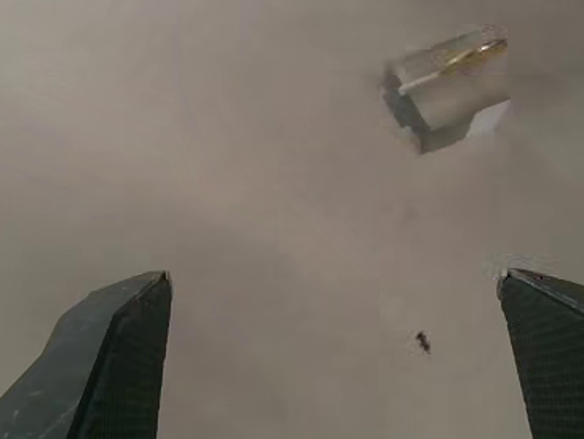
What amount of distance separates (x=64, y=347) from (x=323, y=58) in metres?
0.175

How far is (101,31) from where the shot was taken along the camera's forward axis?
9.07 inches

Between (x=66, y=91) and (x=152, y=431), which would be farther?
(x=66, y=91)

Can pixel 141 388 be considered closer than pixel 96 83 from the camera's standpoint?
Yes

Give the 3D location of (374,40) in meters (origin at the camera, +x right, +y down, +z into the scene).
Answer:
(0.029, -0.064, 0.230)

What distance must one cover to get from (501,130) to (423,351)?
84 millimetres

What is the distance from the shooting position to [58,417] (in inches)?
2.40

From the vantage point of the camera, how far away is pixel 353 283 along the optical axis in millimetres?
190

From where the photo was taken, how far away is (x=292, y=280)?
0.189 metres

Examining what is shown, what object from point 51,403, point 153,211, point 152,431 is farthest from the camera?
point 153,211

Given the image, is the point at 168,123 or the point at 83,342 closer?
the point at 83,342

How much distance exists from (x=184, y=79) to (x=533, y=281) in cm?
15.9

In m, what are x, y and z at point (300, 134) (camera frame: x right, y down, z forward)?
(0.003, -0.028, 0.214)

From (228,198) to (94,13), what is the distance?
0.305ft

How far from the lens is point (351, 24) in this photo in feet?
0.763

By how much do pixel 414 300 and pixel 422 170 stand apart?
46 millimetres

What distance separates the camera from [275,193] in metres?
0.204

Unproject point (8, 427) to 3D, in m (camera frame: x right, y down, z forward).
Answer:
(-0.029, 0.021, 0.062)

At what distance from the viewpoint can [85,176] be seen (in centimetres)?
20.4

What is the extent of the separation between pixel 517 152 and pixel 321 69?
7.3cm

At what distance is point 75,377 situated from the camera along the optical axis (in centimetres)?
6.6

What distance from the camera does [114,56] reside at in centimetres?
22.6

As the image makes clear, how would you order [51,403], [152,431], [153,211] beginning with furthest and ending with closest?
[153,211] > [152,431] > [51,403]
